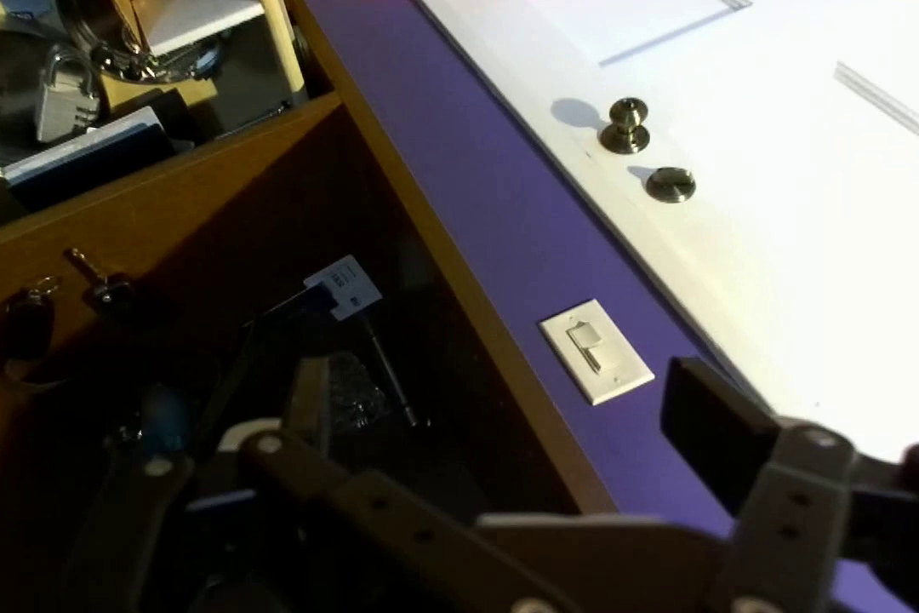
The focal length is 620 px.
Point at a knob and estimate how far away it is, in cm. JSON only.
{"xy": [625, 137], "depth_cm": 93.3}
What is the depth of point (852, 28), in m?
1.018
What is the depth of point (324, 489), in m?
0.097
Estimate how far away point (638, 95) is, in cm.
99.3
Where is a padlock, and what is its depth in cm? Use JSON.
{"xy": [65, 111], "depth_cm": 48.5}
